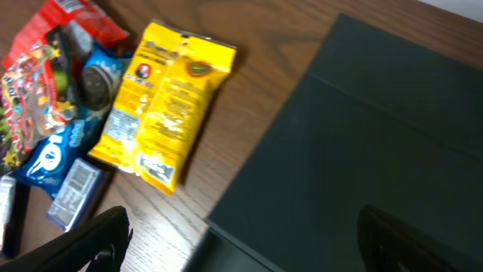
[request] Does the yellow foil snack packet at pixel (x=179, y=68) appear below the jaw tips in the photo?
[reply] no
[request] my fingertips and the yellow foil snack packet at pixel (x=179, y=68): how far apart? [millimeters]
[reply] 205 millimeters
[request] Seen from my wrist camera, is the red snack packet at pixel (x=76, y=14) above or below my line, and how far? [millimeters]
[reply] 81 millimeters up
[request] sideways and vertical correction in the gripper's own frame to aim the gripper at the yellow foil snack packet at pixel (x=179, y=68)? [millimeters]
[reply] 64 millimeters left; 27 millimeters up
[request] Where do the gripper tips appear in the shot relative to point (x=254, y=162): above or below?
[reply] below
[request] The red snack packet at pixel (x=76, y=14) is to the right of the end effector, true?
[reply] no
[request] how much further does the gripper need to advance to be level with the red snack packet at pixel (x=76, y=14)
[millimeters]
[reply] 241 millimeters
